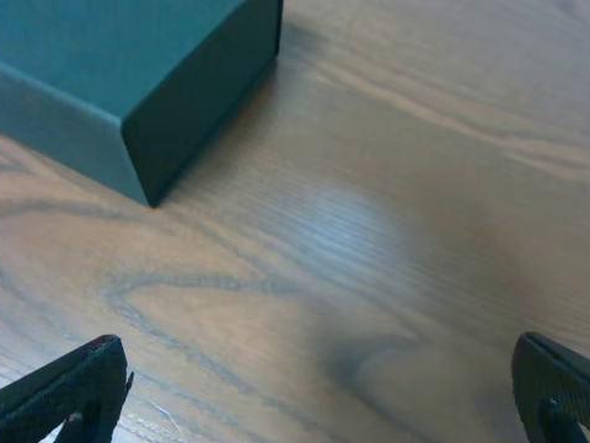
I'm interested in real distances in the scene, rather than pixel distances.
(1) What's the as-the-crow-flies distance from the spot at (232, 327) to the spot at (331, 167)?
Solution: Roughly 13.5 cm in a straight line.
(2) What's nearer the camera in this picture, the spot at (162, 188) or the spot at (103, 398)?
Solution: Closer: the spot at (103, 398)
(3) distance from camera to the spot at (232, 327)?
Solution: About 23.3 cm from the camera.
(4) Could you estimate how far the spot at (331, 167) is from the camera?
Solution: Estimated at 29.6 cm.
